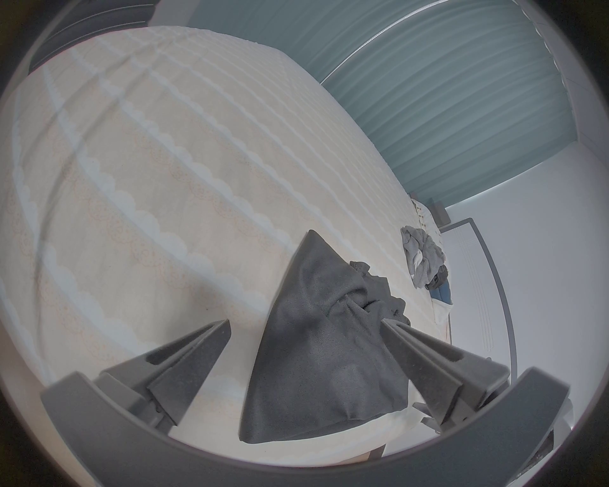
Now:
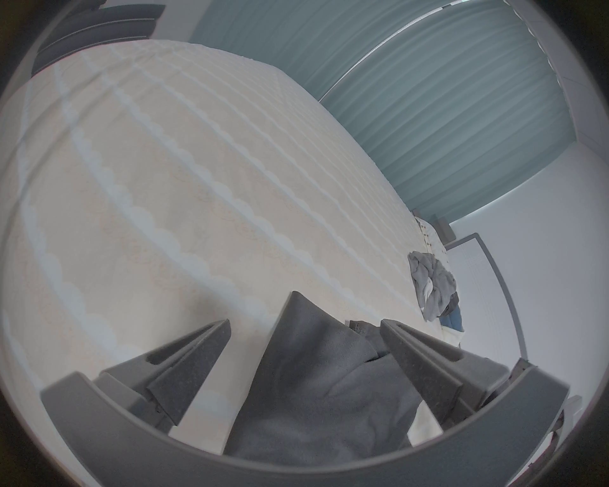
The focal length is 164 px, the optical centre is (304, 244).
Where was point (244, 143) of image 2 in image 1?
[265, 123]
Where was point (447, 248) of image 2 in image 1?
[441, 231]
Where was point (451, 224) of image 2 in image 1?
[447, 209]
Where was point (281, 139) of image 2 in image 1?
[292, 121]
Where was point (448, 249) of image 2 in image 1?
[442, 232]
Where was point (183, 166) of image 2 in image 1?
[225, 138]
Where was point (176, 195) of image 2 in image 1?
[224, 158]
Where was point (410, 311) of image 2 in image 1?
[400, 274]
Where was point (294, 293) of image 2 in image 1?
[309, 233]
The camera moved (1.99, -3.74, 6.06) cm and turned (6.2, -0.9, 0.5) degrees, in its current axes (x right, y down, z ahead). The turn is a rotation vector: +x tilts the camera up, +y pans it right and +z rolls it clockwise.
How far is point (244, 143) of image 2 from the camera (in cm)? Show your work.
In image 1: (265, 123)
Lens distortion: too large to triangulate
Depth ≈ 20.1 cm
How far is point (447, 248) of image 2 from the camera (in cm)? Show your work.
In image 1: (441, 231)
Lens distortion: too large to triangulate
Depth ≈ 120.2 cm
